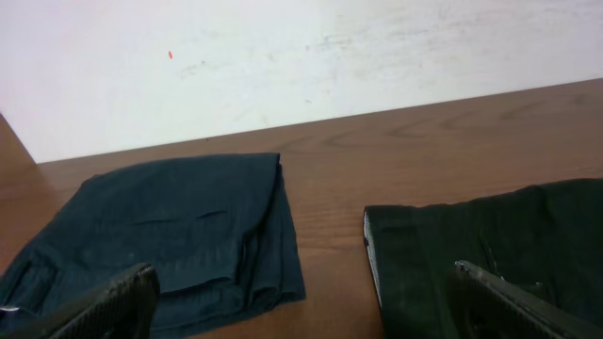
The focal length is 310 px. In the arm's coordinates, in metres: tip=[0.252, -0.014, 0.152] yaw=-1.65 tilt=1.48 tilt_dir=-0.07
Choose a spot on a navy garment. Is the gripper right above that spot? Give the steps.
Navy garment: pixel (187, 215)
Going straight down, the gripper lands: below the picture
Gap right in the picture ≈ -0.136 m
Gap up in the picture ≈ 0.184 m
Picture right, in the arm's axes = (cos(yaw), sin(yaw)) = (cos(-1.65), sin(-1.65)) = (-0.079, -0.997)
Picture up, in the arm's axes = (-sin(yaw), cos(yaw)) = (0.997, -0.079)
Move = gap right × picture right + gap up × picture up = -0.136 × (-0.079, -0.997) + 0.184 × (0.997, -0.079) = (0.194, 0.121) m
New position = tip + move = (0.252, -0.014) + (0.194, 0.121) = (0.446, 0.107) m
Length of the move = √(0.194² + 0.121²) = 0.229 m
Lined up (within 0.02 m)? 0.229 ≥ 0.02, so no
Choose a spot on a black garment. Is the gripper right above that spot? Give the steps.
Black garment: pixel (526, 232)
Going straight down, the gripper lands: below the picture
Gap right in the picture ≈ 0.195 m
Gap up in the picture ≈ 0.150 m
Picture right, in the arm's axes = (cos(yaw), sin(yaw)) = (cos(-1.65), sin(-1.65)) = (-0.079, -0.997)
Picture up, in the arm's axes = (-sin(yaw), cos(yaw)) = (0.997, -0.079)
Move = gap right × picture right + gap up × picture up = 0.195 × (-0.079, -0.997) + 0.150 × (0.997, -0.079) = (0.134, -0.206) m
New position = tip + move = (0.252, -0.014) + (0.134, -0.206) = (0.386, -0.220) m
Length of the move = √(0.134² + (-0.206)²) = 0.246 m
Lined up (within 0.02 m)? 0.246 ≥ 0.02, so no
